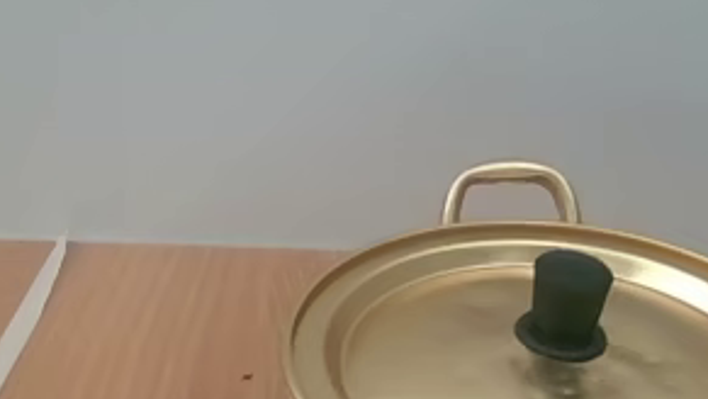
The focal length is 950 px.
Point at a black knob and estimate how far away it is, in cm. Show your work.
Position in the image: (572, 283)
Endpoints: (558, 358), (570, 252)
Apparent size = √((570 − 558)² + (358 − 252)²) = 107 px
Real size ≈ 3.2 cm
Distance = focal length × real size ÷ apparent size = 950 × 3.2 ÷ 107 = 28.4 cm
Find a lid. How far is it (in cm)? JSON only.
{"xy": [458, 366], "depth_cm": 27.9}
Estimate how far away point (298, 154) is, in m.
0.48
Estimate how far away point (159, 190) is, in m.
0.49
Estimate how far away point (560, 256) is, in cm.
28.3
